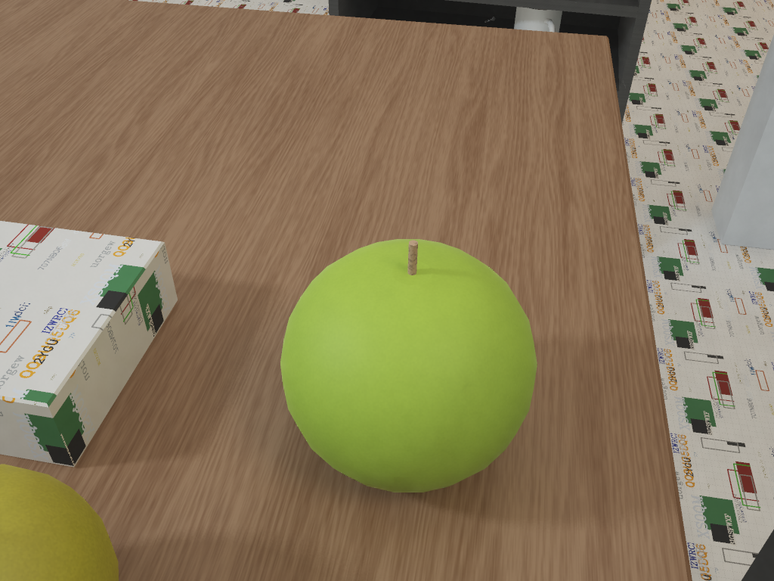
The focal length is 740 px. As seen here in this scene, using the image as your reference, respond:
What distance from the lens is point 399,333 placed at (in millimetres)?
193

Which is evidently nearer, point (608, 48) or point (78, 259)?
point (78, 259)

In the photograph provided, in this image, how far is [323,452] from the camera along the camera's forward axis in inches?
8.26

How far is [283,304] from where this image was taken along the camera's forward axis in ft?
0.992

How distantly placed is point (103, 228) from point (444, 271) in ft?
0.657

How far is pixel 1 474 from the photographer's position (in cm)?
17.4

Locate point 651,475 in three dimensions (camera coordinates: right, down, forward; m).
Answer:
(0.086, 0.060, 0.241)

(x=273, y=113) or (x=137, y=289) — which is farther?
(x=273, y=113)

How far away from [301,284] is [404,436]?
13.2 centimetres

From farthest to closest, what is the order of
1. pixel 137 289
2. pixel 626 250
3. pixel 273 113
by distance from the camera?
1. pixel 273 113
2. pixel 626 250
3. pixel 137 289

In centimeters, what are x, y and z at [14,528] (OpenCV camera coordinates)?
(-8.1, 5.2, 16.1)

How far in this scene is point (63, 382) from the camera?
8.95 inches

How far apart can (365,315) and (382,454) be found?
0.122 ft

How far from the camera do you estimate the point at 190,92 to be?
1.472 feet

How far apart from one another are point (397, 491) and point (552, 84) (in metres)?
0.327

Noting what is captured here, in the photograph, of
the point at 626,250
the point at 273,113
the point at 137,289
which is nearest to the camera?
the point at 137,289

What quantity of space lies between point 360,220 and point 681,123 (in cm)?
200.3

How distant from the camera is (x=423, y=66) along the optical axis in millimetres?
482

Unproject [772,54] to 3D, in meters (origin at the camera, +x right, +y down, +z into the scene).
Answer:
(0.774, -0.475, 1.488)

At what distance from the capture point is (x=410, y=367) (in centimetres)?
19.0

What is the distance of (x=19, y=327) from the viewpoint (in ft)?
0.804

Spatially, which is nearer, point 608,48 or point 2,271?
point 2,271

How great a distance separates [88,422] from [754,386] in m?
1.343
